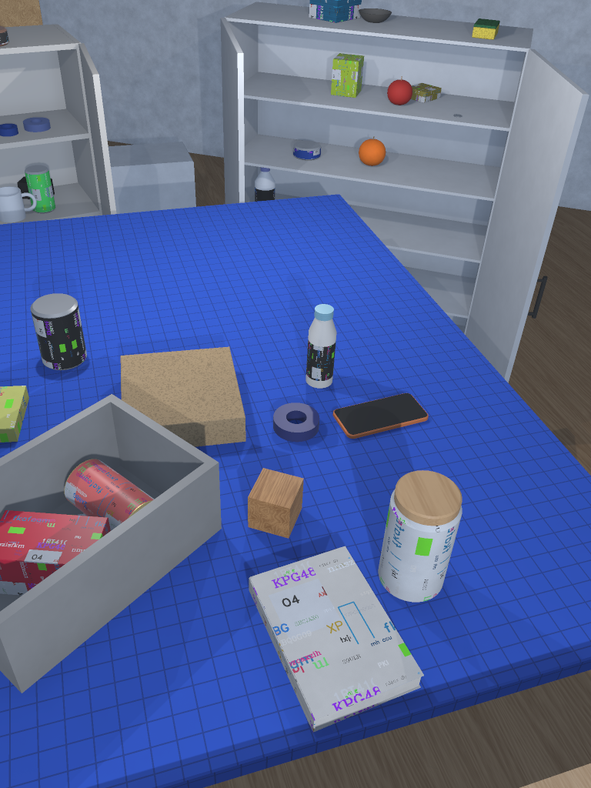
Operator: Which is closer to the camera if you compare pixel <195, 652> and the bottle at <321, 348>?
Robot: pixel <195, 652>
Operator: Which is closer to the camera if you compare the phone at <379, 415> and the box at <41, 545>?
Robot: the box
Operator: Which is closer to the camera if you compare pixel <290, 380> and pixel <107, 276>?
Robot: pixel <290, 380>
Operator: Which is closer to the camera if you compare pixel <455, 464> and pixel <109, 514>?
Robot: pixel <109, 514>
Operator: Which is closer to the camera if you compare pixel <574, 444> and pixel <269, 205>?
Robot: pixel <269, 205>
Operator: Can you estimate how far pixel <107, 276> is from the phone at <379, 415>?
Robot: 673 millimeters
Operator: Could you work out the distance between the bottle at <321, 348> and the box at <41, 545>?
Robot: 520 millimeters
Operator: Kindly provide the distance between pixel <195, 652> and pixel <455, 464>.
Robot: 470 millimeters
